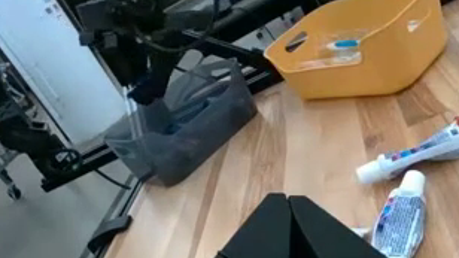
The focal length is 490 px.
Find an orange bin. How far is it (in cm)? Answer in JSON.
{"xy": [362, 46], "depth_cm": 49.9}
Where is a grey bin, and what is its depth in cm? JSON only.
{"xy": [167, 137], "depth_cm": 63.0}
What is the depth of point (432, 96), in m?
0.486
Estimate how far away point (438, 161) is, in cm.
39.2
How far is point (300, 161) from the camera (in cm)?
51.7
